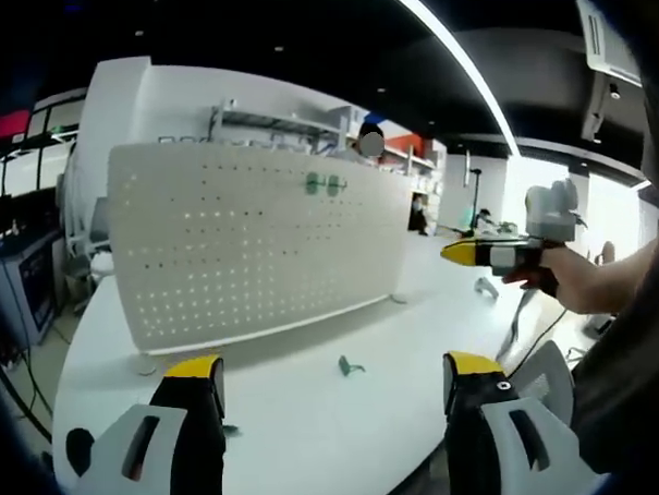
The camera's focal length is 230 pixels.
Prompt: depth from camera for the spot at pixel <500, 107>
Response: Approx. 2412mm.

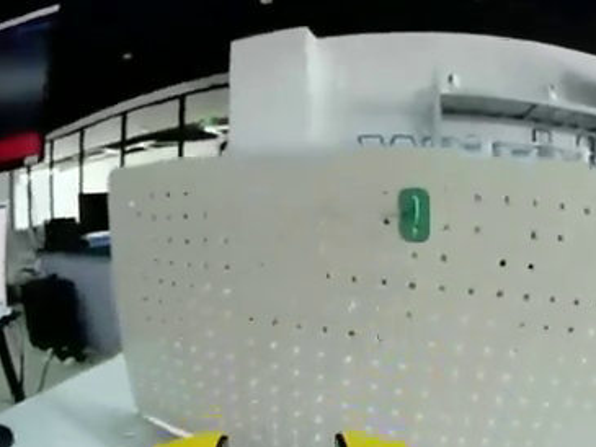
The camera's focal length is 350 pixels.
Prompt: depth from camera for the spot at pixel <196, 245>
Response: Approx. 357mm.

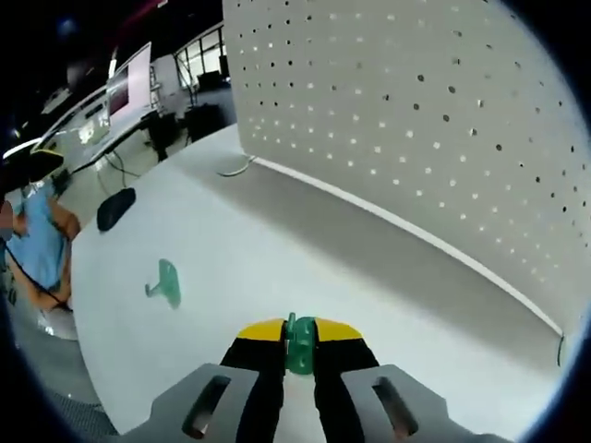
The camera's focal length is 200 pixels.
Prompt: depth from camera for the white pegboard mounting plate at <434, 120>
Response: Approx. 108mm.

